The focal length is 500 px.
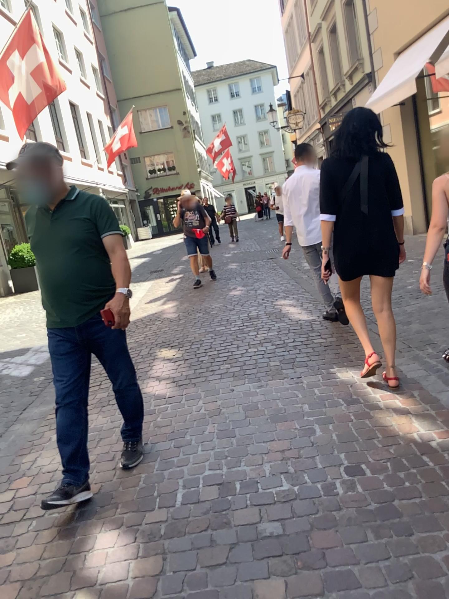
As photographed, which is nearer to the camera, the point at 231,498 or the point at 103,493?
the point at 231,498

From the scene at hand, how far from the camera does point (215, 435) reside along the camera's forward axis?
9.31 ft

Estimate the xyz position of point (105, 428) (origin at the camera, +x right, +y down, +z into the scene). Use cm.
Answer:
(-74, 80, 306)

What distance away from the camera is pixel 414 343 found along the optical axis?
3885 mm

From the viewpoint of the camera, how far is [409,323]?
4.39 metres

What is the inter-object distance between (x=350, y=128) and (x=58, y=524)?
8.52 ft

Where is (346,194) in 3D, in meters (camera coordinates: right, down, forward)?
(0.72, -0.62, 2.96)

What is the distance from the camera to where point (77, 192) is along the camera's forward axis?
8.45ft

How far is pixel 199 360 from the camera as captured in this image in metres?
4.29

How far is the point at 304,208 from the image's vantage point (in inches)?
185

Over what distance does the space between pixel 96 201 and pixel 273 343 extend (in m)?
2.44

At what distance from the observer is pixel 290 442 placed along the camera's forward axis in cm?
263

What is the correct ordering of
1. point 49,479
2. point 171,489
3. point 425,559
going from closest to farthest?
point 425,559, point 171,489, point 49,479

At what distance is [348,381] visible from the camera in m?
3.36

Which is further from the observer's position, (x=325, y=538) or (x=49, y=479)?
(x=49, y=479)

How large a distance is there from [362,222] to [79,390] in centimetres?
187

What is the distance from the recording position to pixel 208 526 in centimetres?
204

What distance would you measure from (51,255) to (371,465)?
1.79m

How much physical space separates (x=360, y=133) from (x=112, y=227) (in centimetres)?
155

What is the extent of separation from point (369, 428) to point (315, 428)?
0.29 m

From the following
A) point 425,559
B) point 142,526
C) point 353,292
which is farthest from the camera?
point 353,292

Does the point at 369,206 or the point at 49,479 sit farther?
the point at 369,206

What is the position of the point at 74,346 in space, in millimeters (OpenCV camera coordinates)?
(-745, 240, 2455)
